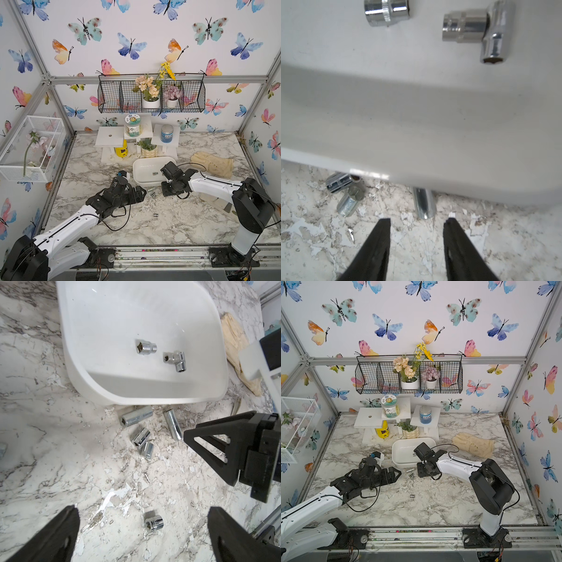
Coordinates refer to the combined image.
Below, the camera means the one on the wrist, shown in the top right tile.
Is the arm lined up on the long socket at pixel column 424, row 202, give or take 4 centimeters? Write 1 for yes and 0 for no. 1
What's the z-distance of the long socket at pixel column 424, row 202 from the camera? 13.2 centimeters.
